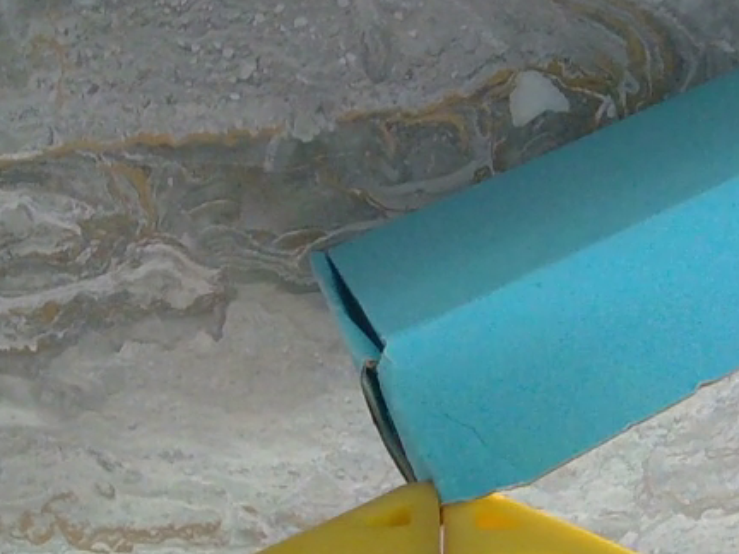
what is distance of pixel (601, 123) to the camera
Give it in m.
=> About 0.233 m
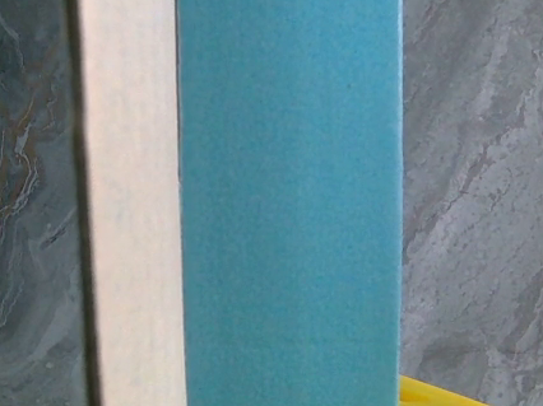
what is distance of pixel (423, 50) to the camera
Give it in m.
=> About 0.190 m
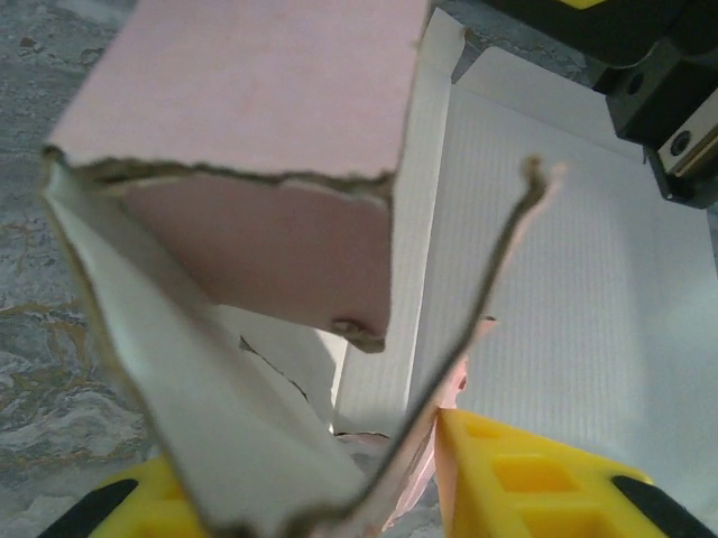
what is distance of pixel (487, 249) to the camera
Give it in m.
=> About 0.217 m
